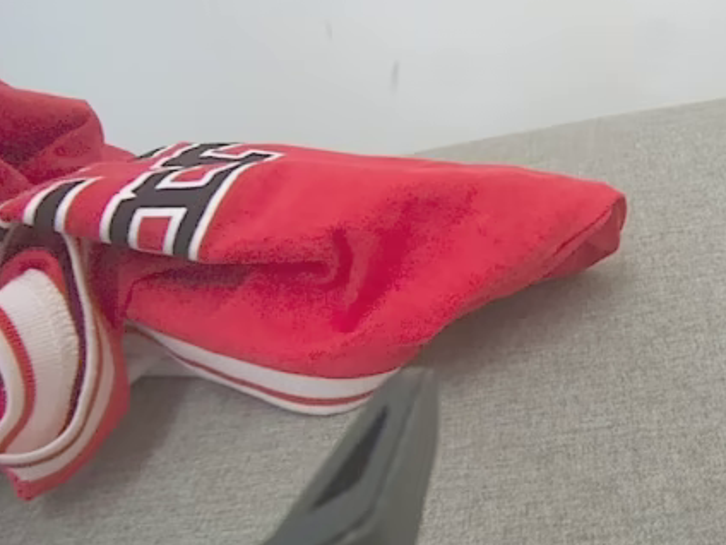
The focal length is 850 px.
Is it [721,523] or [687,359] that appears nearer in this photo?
[721,523]

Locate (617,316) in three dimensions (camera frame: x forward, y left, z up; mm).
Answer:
(247, -75, -12)

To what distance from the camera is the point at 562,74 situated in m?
0.576

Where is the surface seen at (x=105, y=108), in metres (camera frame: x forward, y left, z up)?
(0.669, 0.166, 0.109)

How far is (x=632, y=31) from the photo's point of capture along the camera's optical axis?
1.802ft

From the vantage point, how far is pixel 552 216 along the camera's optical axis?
225 mm

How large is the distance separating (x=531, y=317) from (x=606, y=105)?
1.186ft

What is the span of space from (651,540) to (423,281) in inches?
3.50

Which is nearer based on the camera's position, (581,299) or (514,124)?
(581,299)

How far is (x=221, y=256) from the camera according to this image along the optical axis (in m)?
0.232

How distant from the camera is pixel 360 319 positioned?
23.0cm

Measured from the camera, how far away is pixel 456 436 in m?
0.225

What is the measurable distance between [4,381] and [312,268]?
0.076 metres

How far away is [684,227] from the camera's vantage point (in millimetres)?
281

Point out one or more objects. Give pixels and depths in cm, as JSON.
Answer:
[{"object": "garment", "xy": [345, 235], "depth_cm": 22.7}]

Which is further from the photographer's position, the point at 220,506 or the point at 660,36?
the point at 660,36

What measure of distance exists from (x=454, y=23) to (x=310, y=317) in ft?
1.297

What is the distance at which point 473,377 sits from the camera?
24.3 cm
